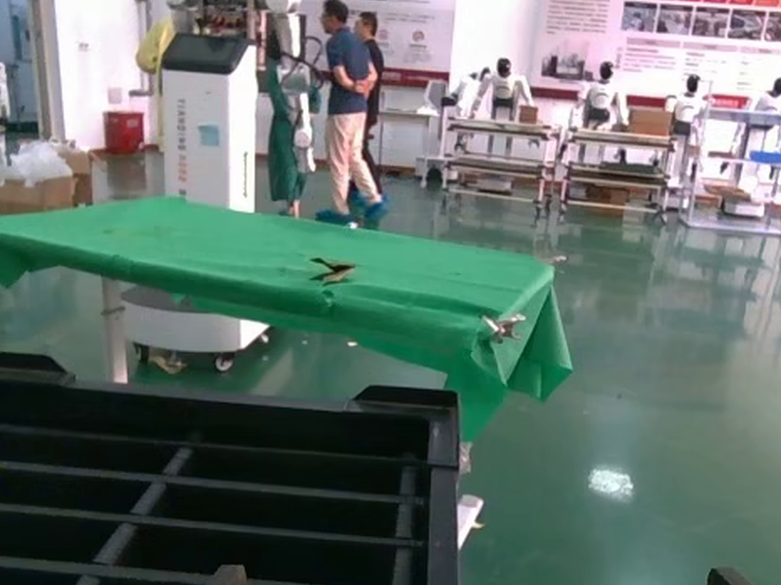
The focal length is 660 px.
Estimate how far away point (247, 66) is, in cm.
233.8
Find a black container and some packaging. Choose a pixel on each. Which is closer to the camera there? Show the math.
Black container: pixel (59, 507), depth ~ 39.8 cm
Packaging: pixel (647, 121), depth ~ 575.4 cm
Comparison: 39.8 < 575.4
Closer: black container
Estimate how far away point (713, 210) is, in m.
6.044
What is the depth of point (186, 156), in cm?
232.6
